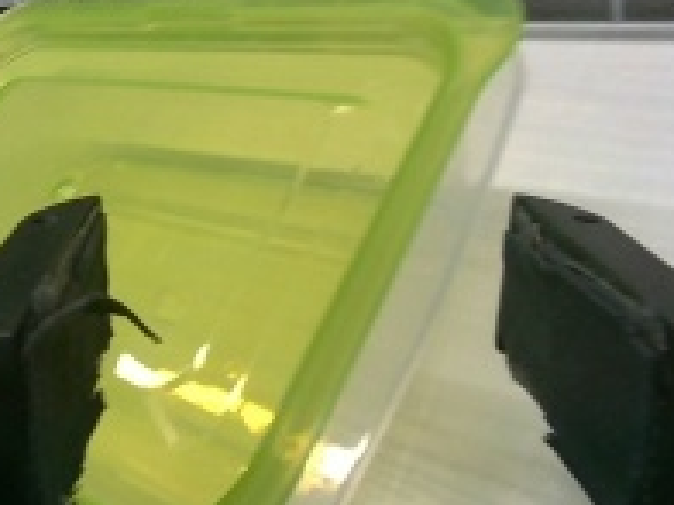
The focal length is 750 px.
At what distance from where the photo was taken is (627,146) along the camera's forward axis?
161 mm

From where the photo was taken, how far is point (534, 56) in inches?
7.31

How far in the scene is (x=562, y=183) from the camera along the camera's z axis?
161 millimetres

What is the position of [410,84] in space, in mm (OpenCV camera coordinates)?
(13, -31, 139)

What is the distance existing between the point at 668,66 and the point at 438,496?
0.345ft

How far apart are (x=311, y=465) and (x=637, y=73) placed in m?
0.123

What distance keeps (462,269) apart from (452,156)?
4.8 cm

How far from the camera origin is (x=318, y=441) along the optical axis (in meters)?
0.094

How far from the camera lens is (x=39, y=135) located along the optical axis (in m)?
0.179

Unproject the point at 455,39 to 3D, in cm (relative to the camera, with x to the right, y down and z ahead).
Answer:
(2.0, -3.6, 12.7)

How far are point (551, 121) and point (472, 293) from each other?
0.046 metres

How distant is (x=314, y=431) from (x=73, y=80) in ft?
0.423

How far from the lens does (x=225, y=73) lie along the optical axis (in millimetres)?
163

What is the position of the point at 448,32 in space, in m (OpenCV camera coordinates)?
(0.019, -0.038, 0.130)

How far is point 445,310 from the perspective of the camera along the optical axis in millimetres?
153

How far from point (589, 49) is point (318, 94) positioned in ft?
0.233

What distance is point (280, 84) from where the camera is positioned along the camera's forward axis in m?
0.156

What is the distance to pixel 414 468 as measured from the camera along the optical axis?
5.40 inches
